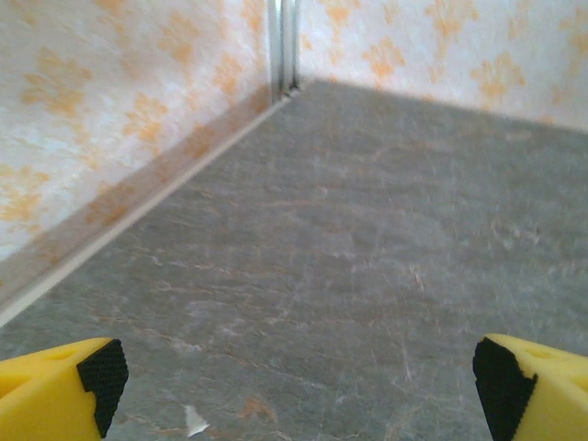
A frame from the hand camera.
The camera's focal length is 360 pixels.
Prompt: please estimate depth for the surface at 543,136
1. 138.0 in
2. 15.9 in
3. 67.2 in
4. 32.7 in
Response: 2. 15.9 in

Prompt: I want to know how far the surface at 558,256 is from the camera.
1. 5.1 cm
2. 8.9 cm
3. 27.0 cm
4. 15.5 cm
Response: 3. 27.0 cm

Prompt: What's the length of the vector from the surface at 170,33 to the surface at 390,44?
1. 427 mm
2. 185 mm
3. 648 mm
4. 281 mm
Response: 4. 281 mm

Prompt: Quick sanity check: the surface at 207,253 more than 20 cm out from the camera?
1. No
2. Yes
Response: 2. Yes

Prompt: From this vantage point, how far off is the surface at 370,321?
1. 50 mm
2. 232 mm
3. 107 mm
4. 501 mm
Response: 2. 232 mm

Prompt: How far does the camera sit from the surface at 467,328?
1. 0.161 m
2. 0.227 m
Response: 2. 0.227 m

